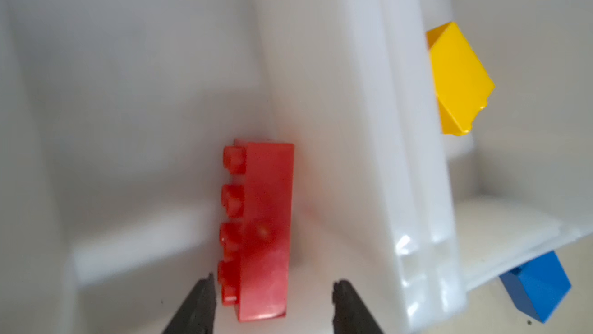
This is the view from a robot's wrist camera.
Poking the square yellow studded brick at (463, 82) so it moves toward the image's vertical centre line: right or left side?

Right.

Which direction word would mislead someone about where the square yellow studded brick at (463, 82) is relative to the red lego at (259, 163), left or right?

Left.

